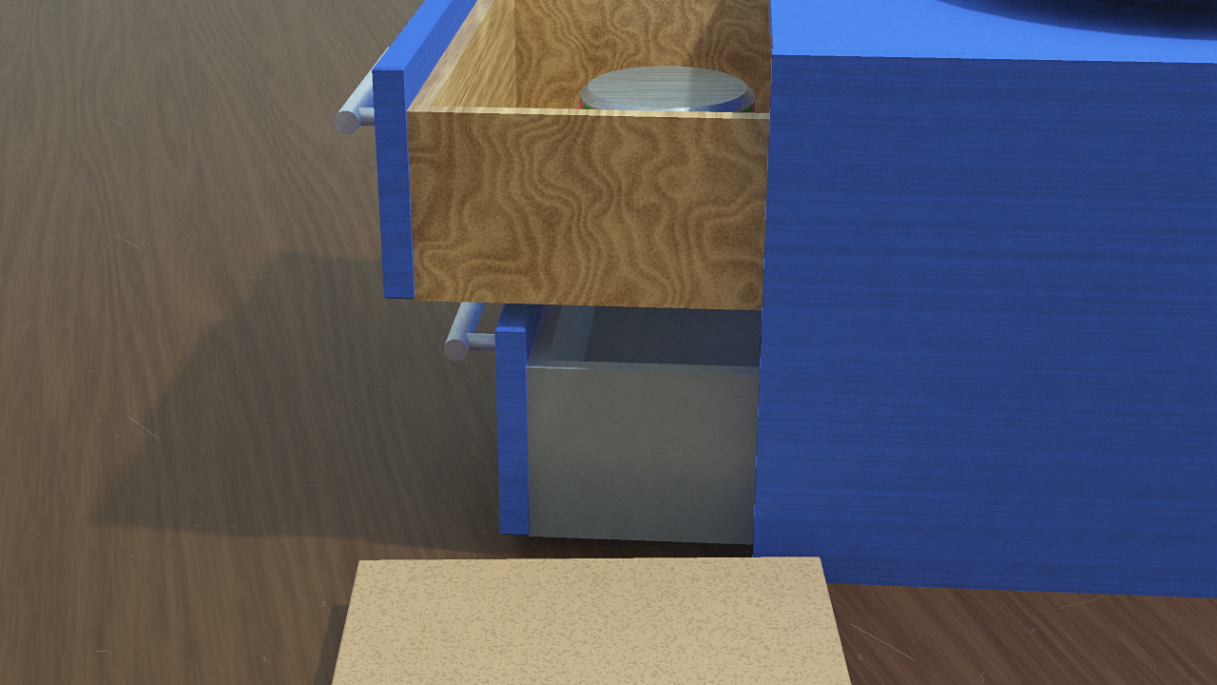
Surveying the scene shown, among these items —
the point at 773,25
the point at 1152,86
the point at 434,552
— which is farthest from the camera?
the point at 434,552

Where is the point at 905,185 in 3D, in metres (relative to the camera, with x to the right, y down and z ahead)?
(0.110, -0.058, 0.653)

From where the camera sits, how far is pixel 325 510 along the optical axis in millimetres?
778

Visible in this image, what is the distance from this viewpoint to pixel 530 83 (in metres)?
0.94

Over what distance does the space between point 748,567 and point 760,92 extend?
1.075ft

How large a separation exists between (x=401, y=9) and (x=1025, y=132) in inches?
44.13

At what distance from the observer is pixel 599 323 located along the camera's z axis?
943 mm

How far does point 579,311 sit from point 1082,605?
283 mm

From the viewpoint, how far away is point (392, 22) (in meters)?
1.63

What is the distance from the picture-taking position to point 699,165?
671 millimetres

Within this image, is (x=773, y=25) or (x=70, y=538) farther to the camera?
(x=70, y=538)

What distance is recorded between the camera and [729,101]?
2.721 ft

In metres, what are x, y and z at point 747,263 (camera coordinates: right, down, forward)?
(0.054, -0.031, 0.685)

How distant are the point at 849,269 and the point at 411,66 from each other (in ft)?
0.61

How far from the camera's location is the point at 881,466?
2.295 ft

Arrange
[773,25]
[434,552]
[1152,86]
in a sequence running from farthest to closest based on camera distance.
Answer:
[434,552] > [773,25] > [1152,86]

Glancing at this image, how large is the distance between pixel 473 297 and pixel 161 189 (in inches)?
21.69

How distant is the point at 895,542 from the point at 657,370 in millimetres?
119

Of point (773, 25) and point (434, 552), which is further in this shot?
point (434, 552)

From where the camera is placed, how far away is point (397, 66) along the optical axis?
26.17 inches

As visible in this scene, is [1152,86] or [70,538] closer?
[1152,86]

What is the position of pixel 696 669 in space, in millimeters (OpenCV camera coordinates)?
(31, 116, 627)

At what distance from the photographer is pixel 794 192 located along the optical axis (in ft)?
2.16
